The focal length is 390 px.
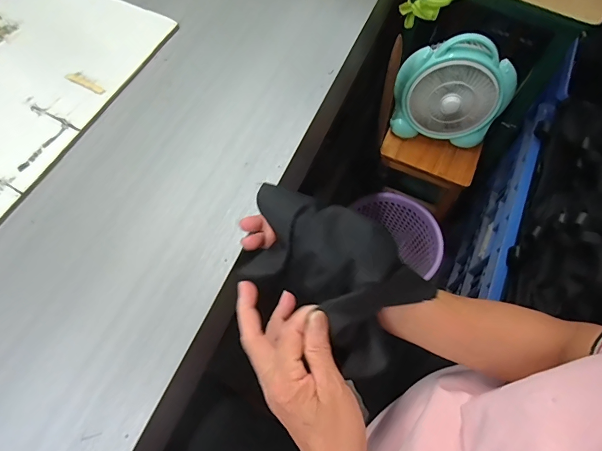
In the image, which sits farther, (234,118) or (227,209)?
(234,118)

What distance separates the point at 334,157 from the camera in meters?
1.025

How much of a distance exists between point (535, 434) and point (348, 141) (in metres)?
0.850

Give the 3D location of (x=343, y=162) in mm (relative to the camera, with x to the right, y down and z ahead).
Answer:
(114, -169, 1033)

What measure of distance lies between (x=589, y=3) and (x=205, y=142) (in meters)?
0.690

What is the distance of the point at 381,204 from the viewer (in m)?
1.047

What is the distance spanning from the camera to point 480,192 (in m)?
1.117

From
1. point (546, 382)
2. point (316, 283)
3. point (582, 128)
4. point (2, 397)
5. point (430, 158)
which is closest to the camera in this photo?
point (546, 382)

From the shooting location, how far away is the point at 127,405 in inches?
16.33

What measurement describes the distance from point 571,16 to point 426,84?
258 millimetres

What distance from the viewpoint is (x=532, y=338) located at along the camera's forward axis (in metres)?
0.351

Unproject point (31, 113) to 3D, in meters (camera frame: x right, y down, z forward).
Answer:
(-0.380, -0.159, 0.555)

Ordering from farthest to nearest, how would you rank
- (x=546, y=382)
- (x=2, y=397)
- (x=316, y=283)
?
(x=2, y=397) > (x=316, y=283) > (x=546, y=382)

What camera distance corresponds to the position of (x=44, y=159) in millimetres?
530

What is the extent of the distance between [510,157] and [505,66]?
1.068ft

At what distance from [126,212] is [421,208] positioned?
0.744 metres

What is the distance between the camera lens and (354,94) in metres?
0.940

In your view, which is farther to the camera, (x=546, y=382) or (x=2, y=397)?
(x=2, y=397)

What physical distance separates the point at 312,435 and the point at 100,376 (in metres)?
0.273

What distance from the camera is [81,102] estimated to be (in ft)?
1.850

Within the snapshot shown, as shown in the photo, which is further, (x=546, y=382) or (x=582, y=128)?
(x=582, y=128)

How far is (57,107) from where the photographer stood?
0.560 meters

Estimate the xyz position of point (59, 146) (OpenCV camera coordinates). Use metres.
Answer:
(-0.332, -0.109, 0.539)
